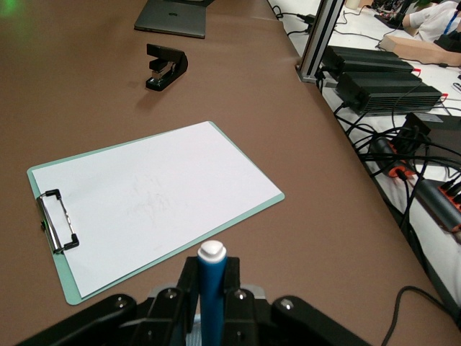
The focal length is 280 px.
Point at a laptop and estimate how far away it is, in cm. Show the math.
Location: (166, 17)
Opposite edges: (140, 14), (205, 22)
Span in the image = √((205 − 140)² + (22 − 14)²) = 65 px
Physical span ≈ 21.1 cm
Depth = focal length × physical span ÷ span in the image = 280 × 21.1 ÷ 65 = 90.9 cm
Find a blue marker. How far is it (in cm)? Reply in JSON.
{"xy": [212, 255], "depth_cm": 13.8}
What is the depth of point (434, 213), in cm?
47.5
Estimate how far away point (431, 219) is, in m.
0.47
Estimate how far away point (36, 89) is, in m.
0.53
